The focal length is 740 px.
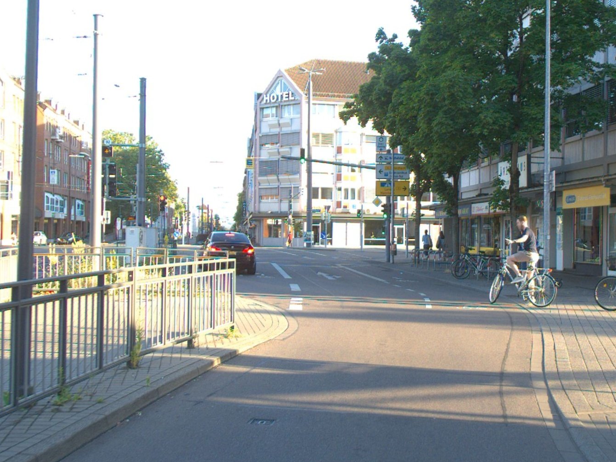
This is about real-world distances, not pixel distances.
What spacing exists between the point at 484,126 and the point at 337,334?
11.9m

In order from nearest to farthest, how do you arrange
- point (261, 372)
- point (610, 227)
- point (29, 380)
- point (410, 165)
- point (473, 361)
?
point (29, 380), point (261, 372), point (473, 361), point (610, 227), point (410, 165)

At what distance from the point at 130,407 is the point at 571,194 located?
22534 millimetres

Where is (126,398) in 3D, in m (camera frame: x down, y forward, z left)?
(1.30, 6.17, 1.48)

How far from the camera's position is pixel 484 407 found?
21.4ft

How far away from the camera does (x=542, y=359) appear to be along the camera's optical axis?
8870 mm

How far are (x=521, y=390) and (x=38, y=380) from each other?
4.43 metres

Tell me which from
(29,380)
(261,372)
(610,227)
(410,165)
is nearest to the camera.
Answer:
(29,380)

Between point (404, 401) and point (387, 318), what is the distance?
6.45 m

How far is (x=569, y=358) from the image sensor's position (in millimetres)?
8975

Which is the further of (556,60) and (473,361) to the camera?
(556,60)

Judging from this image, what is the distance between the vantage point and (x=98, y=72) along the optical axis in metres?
18.7

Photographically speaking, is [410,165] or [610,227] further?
[410,165]

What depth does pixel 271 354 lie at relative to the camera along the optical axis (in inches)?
347

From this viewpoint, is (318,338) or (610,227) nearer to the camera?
(318,338)

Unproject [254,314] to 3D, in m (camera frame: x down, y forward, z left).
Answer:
(1.36, 12.79, 0.91)

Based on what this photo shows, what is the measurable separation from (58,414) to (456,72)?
16892mm

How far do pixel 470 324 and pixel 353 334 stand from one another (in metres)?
2.54

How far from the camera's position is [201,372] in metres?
7.58

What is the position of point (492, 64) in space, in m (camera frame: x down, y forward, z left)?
(-5.12, 23.67, -5.96)

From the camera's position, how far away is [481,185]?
132 feet

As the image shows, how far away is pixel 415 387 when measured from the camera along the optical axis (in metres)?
7.26

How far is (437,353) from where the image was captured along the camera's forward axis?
9.18 metres
